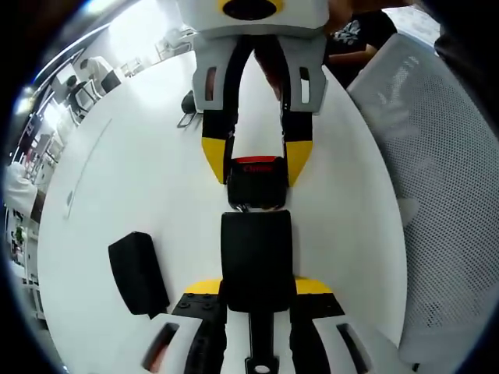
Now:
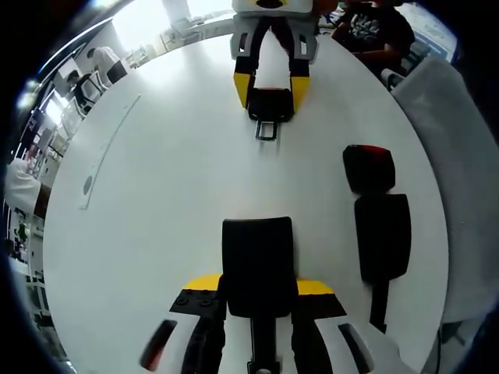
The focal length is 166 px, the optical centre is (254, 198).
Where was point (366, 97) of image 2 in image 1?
hidden
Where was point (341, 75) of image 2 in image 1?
hidden
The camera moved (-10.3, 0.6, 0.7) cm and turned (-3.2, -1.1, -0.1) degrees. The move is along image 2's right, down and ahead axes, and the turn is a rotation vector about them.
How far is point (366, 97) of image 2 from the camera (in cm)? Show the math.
Same point in image 1: hidden, so can't triangulate
Depth by eye: about 18.6 cm
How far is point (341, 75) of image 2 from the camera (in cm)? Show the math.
Same point in image 1: hidden, so can't triangulate
Depth by eye: about 20.9 cm
